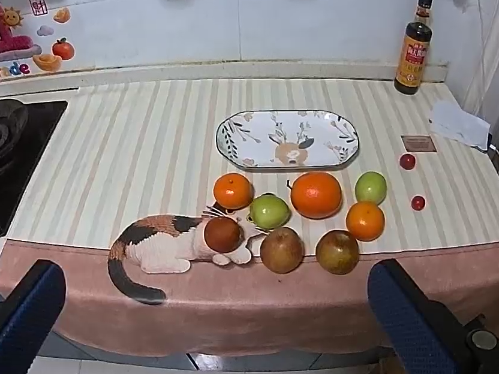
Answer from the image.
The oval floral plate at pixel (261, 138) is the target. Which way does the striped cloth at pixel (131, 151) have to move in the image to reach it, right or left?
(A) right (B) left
(A)
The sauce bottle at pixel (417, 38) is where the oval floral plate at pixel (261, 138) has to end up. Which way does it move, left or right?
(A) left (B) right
(B)
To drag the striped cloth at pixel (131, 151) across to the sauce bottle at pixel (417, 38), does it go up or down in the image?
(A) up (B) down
(A)
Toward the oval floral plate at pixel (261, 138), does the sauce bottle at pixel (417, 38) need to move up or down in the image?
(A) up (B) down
(B)
